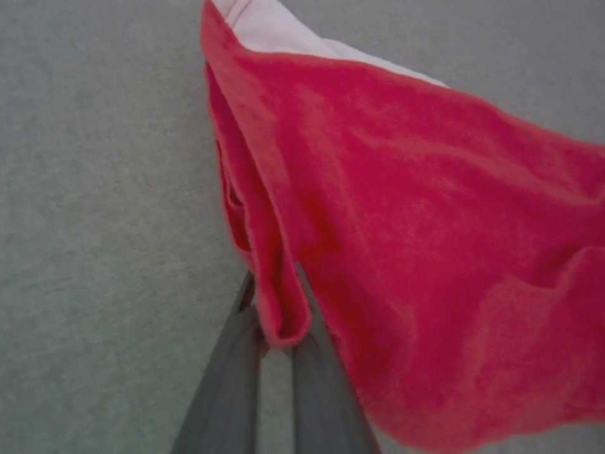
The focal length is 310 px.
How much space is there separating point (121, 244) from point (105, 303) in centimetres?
2.3

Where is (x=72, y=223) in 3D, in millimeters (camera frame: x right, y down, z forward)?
(-91, -1, 118)

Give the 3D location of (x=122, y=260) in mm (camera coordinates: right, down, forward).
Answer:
(-71, 13, 119)

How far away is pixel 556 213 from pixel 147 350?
22.5 cm

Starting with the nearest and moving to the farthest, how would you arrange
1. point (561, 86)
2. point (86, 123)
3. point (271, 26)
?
point (86, 123) < point (271, 26) < point (561, 86)

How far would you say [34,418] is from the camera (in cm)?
9.7

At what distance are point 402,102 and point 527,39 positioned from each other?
0.712 ft

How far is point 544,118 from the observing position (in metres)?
0.24

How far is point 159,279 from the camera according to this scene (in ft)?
0.40

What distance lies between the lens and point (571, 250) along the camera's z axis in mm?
189

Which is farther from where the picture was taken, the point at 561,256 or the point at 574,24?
the point at 574,24

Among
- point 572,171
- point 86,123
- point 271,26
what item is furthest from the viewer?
point 572,171

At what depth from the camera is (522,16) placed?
0.30m

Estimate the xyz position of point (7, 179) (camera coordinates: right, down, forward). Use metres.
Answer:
(-0.119, -0.019, 0.116)

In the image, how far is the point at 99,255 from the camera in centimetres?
11.7

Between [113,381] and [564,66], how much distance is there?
0.41 m

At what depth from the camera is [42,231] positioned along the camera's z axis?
11.4 cm

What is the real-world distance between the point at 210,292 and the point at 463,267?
0.416 feet

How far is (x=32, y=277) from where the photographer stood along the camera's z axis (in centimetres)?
10.8

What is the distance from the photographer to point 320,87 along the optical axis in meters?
0.16

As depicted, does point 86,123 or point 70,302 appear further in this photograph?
point 86,123

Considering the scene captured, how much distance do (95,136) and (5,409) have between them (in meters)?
0.11

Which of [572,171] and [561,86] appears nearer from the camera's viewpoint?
[572,171]
